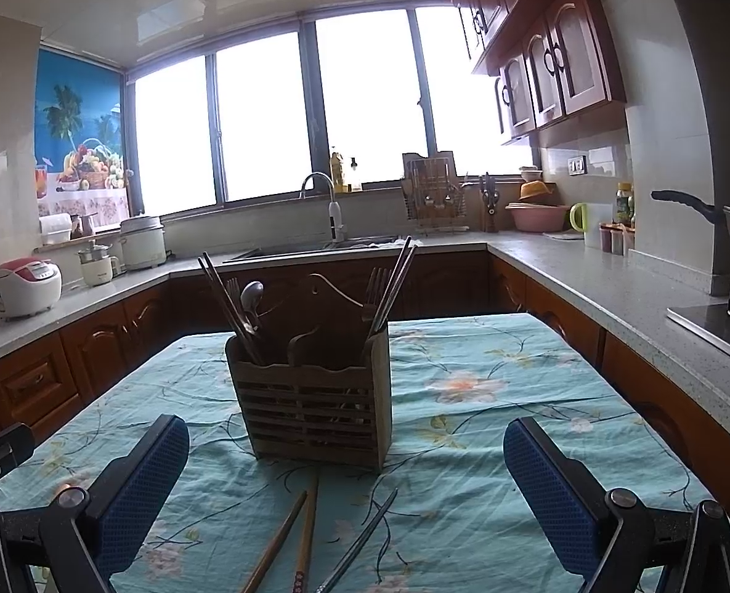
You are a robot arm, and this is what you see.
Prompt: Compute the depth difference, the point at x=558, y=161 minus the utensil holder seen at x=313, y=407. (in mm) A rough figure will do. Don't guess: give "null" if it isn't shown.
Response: Just about 1430 millimeters.

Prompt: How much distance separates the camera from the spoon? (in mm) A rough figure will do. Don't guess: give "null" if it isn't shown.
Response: About 401 millimeters.

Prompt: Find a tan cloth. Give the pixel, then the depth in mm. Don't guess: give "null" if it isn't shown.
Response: null

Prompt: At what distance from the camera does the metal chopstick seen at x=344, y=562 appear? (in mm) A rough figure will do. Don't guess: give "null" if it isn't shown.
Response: Depth: 232 millimeters.

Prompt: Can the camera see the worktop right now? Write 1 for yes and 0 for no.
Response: 1

